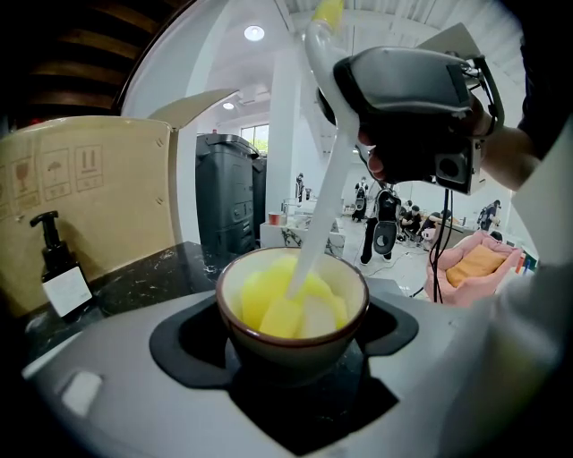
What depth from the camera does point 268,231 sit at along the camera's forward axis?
2.356 feet

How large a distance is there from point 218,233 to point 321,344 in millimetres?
842

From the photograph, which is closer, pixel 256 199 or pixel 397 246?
pixel 256 199

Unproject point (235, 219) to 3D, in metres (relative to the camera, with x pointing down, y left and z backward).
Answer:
(-0.039, 0.347, -0.872)

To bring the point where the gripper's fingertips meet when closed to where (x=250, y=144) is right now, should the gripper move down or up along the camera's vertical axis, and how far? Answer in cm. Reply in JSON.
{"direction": "up", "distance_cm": 60.3}

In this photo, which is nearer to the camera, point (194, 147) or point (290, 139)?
point (194, 147)

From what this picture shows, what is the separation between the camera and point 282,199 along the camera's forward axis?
46.93 inches

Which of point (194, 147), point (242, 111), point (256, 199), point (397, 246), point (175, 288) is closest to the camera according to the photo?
point (175, 288)

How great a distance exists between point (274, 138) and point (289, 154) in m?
0.215

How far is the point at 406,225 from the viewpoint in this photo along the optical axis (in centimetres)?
286.8

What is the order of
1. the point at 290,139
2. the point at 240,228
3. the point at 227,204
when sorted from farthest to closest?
1. the point at 290,139
2. the point at 240,228
3. the point at 227,204

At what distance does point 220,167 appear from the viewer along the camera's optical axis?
0.708m

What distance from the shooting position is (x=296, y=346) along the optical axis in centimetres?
4.7

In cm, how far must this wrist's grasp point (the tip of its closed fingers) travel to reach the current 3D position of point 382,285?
17.3

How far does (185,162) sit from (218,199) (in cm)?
31.1

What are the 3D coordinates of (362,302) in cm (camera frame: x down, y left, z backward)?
(4.6, -4.4, -6.8)

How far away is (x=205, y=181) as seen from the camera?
68.7cm

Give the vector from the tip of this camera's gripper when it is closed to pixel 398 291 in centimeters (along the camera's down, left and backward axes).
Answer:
(5.1, -16.8, -5.6)

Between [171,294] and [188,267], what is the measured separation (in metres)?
0.078

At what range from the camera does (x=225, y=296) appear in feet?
0.232

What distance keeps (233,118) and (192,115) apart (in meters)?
4.443

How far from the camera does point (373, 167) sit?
0.087 meters

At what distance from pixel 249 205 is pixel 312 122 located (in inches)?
115.16

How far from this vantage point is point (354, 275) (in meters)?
0.087

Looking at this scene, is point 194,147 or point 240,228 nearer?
point 194,147

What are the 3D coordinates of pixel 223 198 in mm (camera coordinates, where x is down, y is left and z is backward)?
(-165, 387, -762)

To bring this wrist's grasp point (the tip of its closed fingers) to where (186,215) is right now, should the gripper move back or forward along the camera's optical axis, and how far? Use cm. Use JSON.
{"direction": "forward", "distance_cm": 39.1}
